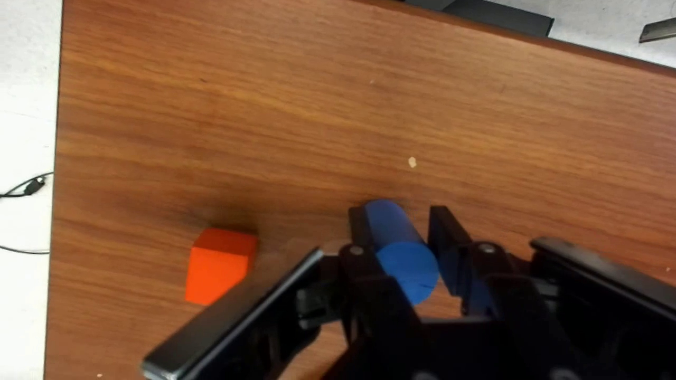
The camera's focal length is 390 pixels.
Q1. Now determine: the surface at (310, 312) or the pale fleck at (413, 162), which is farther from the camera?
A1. the pale fleck at (413, 162)

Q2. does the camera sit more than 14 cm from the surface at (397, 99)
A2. yes

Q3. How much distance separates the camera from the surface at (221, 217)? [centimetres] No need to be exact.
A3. about 22 cm

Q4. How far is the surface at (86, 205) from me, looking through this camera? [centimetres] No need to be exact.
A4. about 21 cm

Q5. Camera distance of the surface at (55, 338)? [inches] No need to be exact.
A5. about 9 in

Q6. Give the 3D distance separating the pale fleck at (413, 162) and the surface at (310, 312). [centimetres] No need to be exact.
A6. about 12 cm

